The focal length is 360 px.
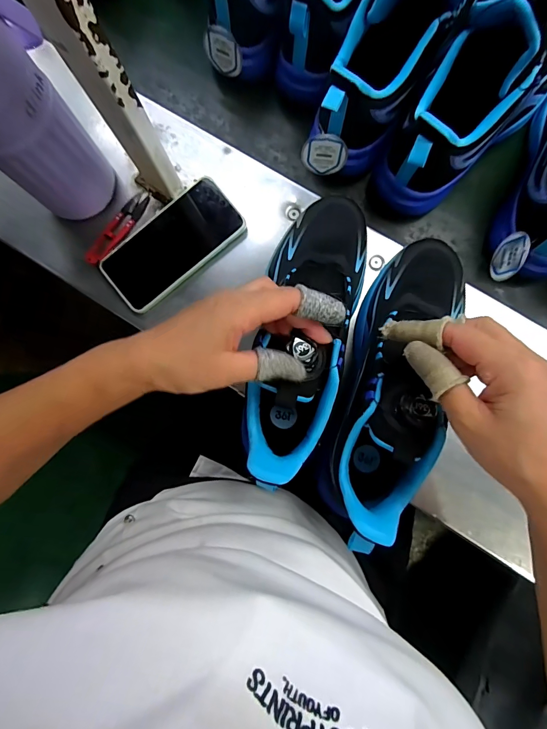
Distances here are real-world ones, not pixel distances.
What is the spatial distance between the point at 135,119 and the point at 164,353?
0.683 ft

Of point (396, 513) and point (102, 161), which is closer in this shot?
point (396, 513)

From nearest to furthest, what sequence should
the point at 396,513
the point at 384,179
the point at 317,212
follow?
the point at 396,513, the point at 317,212, the point at 384,179

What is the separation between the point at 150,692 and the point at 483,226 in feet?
1.658

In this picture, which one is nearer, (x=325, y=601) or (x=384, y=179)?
(x=325, y=601)

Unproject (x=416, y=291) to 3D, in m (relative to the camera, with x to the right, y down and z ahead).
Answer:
(0.132, -0.068, 0.333)

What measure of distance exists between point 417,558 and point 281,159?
1119 millimetres

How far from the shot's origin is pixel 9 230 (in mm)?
429

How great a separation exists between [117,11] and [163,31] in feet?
0.216

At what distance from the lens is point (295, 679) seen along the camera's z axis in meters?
0.167

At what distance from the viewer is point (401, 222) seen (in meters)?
0.432

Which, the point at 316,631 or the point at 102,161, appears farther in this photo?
the point at 102,161

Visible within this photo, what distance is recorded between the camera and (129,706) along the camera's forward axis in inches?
5.28

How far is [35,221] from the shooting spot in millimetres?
429

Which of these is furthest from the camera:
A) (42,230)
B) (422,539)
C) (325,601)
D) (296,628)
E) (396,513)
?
(422,539)

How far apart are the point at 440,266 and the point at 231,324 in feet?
0.739

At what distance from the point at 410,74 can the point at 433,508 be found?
433mm

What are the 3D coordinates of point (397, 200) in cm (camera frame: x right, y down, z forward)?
(13.9, -18.4, 40.2)

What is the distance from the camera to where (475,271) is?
42.5cm

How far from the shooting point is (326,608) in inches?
7.79

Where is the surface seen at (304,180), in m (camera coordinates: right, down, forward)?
(0.037, -0.224, 0.436)

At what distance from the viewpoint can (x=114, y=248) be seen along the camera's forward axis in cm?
41.4

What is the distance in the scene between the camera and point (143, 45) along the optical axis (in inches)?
18.63
